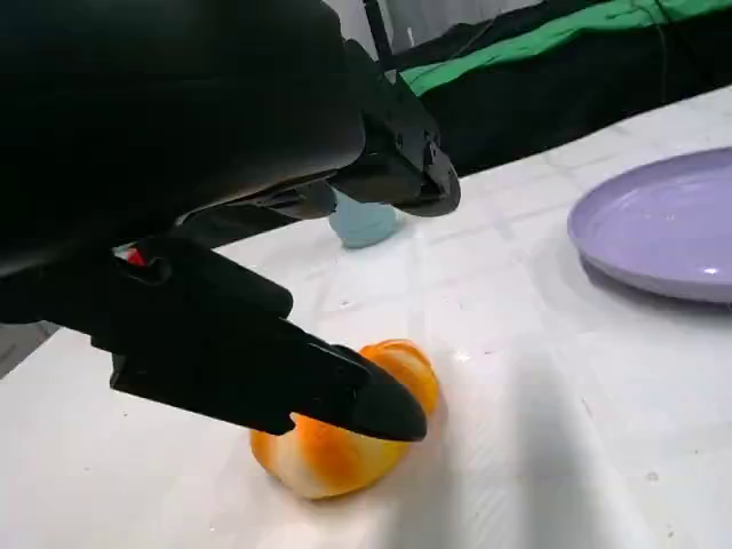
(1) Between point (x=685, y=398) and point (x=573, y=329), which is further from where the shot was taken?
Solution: Point (x=573, y=329).
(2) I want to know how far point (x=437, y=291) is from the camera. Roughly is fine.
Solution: ~36 cm.
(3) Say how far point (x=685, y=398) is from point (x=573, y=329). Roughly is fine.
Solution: ~7 cm.
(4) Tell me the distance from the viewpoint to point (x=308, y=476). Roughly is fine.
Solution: ~20 cm.
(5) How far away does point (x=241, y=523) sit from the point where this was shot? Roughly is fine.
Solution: ~23 cm.
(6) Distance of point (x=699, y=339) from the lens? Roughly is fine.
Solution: ~23 cm.
